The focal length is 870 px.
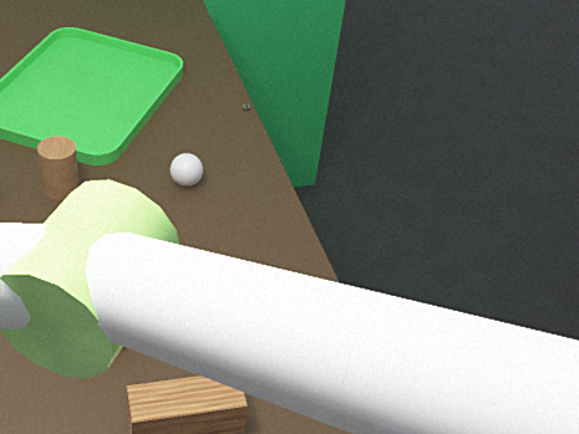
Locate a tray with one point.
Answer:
[79, 93]

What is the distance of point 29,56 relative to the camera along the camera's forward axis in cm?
120.6

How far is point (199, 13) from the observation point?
1376 millimetres

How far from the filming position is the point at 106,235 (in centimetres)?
47.9

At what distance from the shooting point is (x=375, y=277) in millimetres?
1853

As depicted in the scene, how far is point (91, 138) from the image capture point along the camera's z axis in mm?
1107

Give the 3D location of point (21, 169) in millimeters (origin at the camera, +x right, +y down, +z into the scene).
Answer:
(-326, -58, 1053)

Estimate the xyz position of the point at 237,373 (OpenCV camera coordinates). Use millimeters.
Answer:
(-23, 70, 389)

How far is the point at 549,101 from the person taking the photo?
2.435m

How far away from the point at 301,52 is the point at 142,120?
2.354 feet

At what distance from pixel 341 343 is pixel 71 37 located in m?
1.038

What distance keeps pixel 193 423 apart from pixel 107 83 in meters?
0.581

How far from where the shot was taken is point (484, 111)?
236.4 centimetres

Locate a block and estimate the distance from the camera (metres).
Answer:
(183,410), 0.774 metres

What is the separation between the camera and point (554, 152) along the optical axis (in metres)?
2.258

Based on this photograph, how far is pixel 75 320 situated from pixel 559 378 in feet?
0.860
